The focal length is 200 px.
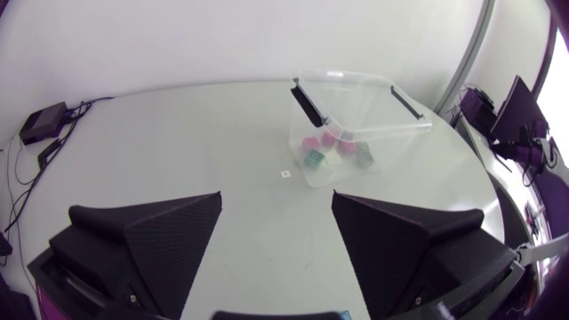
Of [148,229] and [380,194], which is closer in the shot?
[148,229]

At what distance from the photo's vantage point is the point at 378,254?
6.1 cm

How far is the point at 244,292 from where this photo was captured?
0.797 ft

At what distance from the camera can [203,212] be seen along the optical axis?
0.08 metres

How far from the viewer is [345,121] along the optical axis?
51.1cm

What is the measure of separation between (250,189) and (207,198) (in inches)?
11.53

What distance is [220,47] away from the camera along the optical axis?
1.787ft

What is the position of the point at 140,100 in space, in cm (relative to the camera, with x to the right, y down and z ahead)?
(-41.5, -13.5, 50.4)

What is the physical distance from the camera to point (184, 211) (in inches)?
2.68

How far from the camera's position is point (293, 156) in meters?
0.45

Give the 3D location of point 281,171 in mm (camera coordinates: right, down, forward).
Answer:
(11, 55, 418)

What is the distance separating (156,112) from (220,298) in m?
0.47

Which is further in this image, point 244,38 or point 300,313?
point 244,38

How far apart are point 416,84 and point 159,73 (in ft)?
4.26

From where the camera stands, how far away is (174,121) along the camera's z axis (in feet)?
1.53

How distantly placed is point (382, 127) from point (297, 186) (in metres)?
0.20

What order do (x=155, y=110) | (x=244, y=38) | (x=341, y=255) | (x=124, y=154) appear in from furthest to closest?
(x=244, y=38), (x=155, y=110), (x=124, y=154), (x=341, y=255)
